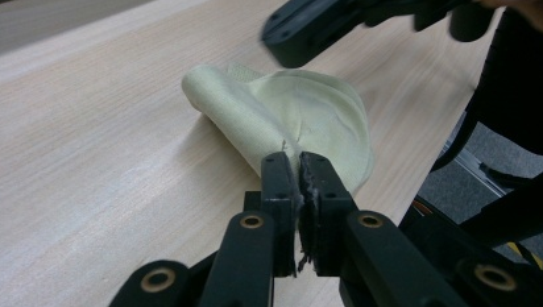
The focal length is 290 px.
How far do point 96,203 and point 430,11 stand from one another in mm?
161

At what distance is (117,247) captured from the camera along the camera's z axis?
11.6 cm

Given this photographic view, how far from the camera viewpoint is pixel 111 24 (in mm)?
168

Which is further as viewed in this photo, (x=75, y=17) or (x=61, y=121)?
(x=75, y=17)

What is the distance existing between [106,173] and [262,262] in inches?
4.17

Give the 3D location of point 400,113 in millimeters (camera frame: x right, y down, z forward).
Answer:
(94, -29, 209)

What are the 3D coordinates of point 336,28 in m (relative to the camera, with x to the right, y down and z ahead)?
(0.028, -0.055, 0.125)

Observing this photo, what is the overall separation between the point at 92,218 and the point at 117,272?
0.082ft

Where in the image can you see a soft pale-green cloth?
(301, 121)

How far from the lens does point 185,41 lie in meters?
0.18

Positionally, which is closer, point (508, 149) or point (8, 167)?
point (8, 167)

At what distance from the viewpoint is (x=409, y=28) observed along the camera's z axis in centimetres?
27.2

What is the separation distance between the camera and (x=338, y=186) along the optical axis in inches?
2.95

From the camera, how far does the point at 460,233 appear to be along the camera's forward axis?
1.076 ft

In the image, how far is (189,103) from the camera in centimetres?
15.9

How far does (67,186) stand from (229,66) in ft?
0.36

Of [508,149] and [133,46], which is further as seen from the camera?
[508,149]

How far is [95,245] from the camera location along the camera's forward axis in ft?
0.38
